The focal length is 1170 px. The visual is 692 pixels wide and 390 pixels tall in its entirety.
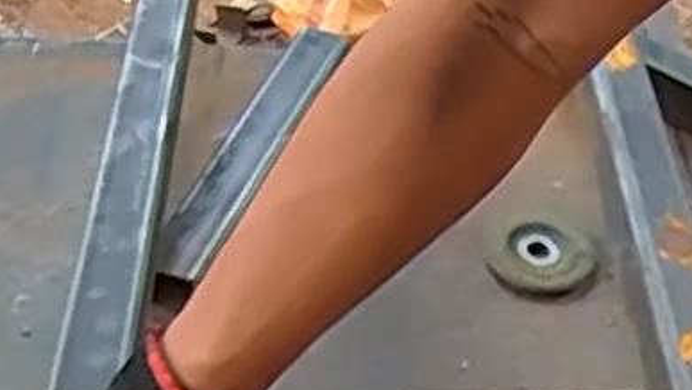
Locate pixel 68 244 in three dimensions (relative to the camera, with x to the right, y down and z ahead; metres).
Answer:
(-0.182, 0.032, 0.762)

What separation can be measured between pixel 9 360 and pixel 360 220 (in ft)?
1.056

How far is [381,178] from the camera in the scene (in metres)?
0.442

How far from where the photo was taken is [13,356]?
688 mm

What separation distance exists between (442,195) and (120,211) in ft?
0.835

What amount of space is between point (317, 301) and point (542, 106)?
4.59 inches

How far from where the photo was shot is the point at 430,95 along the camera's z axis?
42.8 cm

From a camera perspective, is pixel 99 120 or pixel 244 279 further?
pixel 99 120

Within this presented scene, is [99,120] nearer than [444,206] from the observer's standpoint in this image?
No

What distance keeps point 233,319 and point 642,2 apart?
0.651 ft

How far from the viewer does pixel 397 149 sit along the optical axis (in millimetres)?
435

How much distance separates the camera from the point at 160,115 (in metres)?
0.709

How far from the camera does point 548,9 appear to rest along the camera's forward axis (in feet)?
1.350

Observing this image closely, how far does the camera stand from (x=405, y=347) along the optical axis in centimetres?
71.8

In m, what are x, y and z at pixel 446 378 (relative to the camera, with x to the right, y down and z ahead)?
(0.060, 0.109, 0.708)

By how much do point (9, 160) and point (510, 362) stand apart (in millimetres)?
368

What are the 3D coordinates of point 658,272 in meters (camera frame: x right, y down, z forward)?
(0.173, 0.043, 0.656)

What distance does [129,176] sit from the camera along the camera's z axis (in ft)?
2.202

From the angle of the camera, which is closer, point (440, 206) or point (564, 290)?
point (440, 206)

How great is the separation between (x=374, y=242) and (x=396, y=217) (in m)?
0.015

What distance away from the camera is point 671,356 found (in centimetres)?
61.7
